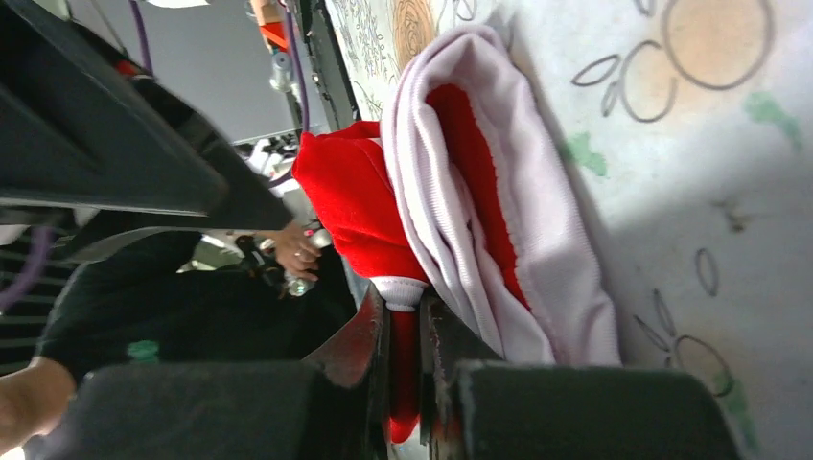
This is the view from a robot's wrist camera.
Am I to the right of the red cloth @ (339,168), meaning I should slide left? Return a boolean.
True
What's the distance to the red cloth @ (339,168) from the camera position? Round it. Use a full sentence.
The camera is separated from the red cloth @ (339,168) by 5 in.
